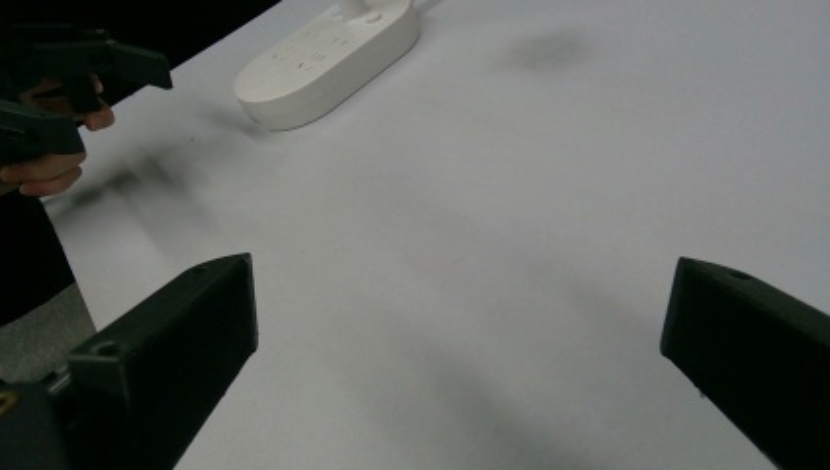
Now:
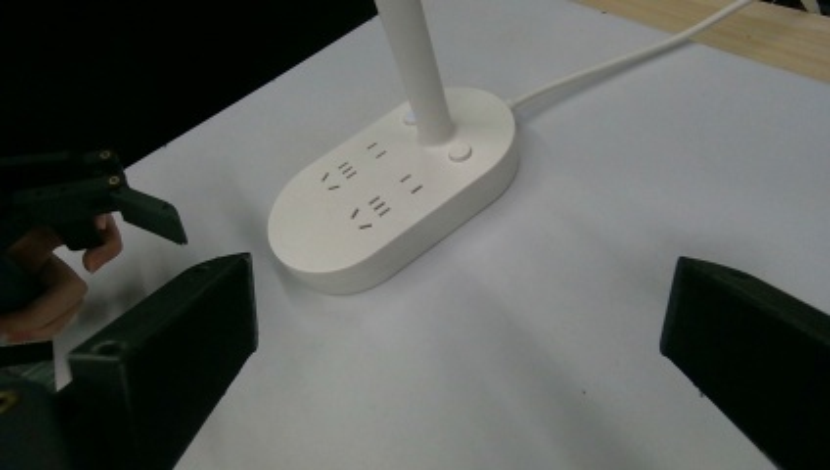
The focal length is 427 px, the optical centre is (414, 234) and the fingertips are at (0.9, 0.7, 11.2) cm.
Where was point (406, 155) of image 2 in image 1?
[334, 30]
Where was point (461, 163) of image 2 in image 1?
[373, 23]
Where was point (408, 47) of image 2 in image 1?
out of view
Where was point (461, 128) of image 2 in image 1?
[372, 8]
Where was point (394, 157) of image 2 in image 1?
[326, 33]
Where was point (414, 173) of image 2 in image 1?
[340, 36]
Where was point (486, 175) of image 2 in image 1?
[393, 25]
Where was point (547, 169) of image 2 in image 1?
[440, 30]
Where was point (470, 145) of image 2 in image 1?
[379, 13]
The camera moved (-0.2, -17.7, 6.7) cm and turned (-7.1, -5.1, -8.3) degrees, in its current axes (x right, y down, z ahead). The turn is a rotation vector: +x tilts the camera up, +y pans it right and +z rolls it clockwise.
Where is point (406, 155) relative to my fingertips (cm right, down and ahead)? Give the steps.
In image 1: (334, 30)
Lens distortion: small
Without the rotation = (334, 30) rotated by (7.1, 5.1, 8.3) degrees = (404, -44)
Parallax in y = -44 − 155 = -199 px
Pixels from centre = -44 − 234 = -278 px
Depth = (focal length × move down − pixels from centre × move ahead) ÷ parallax = (427 × (-17.7) − (-278) × 6.7) ÷ (-199) = (-7557.9 − (-1862.6)) ÷ (-199) = -5695.3 ÷ (-199) = 28.6 cm
Right of the camera = (x − centre x) × depth ÷ focal length = (406 − 414) × 28.6 ÷ 427 = -0.5 cm
Down from the camera = (y − centre y) × depth ÷ focal length = (155 − 234) × 28.6 ÷ 427 = -5.3 cm
Offset = (right, down, depth) − fingertips = (-0.5, -5.3, 28.6) − (0.9, 0.7, 11.2) = (-1.4, -6.0, 17.4) cm
Would closing now pinch that exact spot? no
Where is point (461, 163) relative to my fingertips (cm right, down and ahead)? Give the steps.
In image 1: (373, 23)
Lens distortion: small
Without the rotation = (373, 23) rotated by (7.1, 5.1, 8.3) degrees = (447, -48)
Parallax in y = -48 − 163 = -211 px
Pixels from centre = -48 − 234 = -282 px
Depth = (focal length × move down − pixels from centre × move ahead) ÷ parallax = (427 × (-17.7) − (-282) × 6.7) ÷ (-211) = (-7557.9 − (-1889.4)) ÷ (-211) = -5668.5 ÷ (-211) = 26.9 cm
Right of the camera = (x − centre x) × depth ÷ focal length = (461 − 414) × 26.9 ÷ 427 = 3.0 cm
Down from the camera = (y − centre y) × depth ÷ focal length = (163 − 234) × 26.9 ÷ 427 = -4.5 cm
Offset = (right, down, depth) − fingertips = (3.0, -4.5, 26.9) − (0.9, 0.7, 11.2) = (2.1, -5.2, 15.7) cm
Would closing now pinch that exact spot? no
